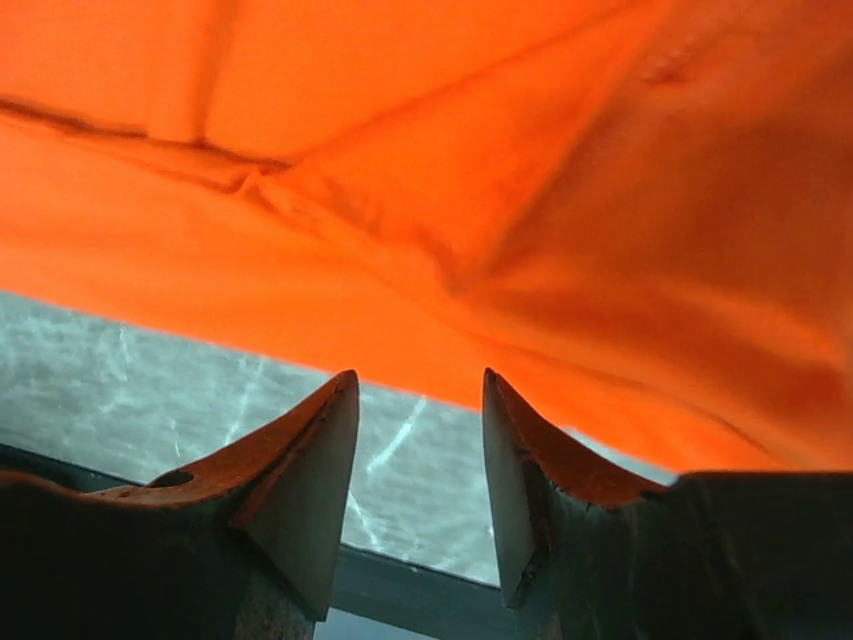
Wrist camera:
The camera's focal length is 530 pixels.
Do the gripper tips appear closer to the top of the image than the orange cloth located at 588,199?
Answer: nope
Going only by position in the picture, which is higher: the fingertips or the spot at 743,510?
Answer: the fingertips
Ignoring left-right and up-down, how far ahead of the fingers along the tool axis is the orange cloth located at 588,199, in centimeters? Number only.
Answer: 4.6
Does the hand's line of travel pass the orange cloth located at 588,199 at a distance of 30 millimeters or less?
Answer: nope
